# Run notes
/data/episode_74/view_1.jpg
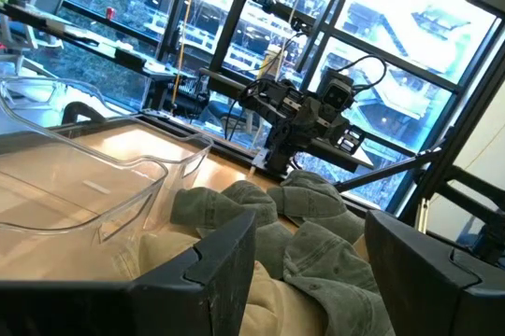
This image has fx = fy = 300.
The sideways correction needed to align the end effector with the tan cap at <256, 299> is 1 inch to the left.
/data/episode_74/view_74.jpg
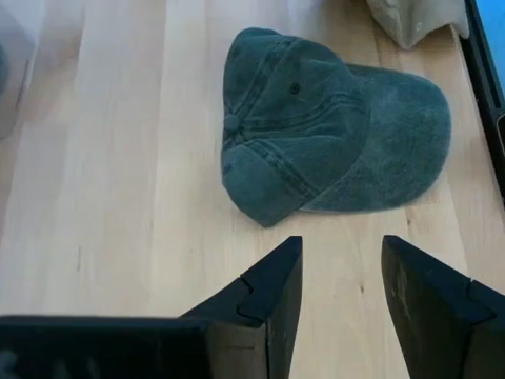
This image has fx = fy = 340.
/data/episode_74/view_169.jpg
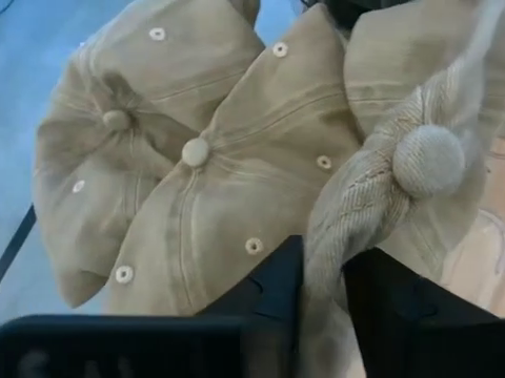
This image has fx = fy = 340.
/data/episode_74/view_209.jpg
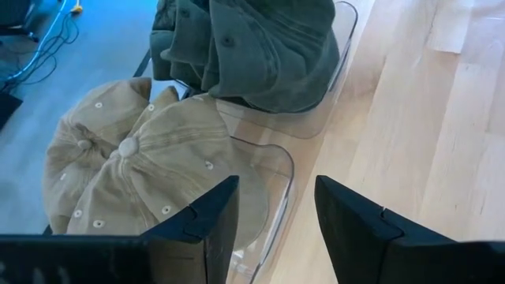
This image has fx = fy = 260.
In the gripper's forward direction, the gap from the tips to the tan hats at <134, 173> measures 4 inches.
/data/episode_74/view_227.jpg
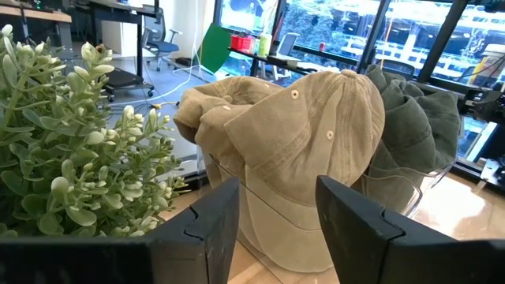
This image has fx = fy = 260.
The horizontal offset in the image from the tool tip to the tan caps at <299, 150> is 1 inch to the right.
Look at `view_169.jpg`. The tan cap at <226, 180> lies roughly 4 inches from the fingertips.
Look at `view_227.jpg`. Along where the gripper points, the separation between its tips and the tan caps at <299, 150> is 5 inches.
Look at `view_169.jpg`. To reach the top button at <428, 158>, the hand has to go right.
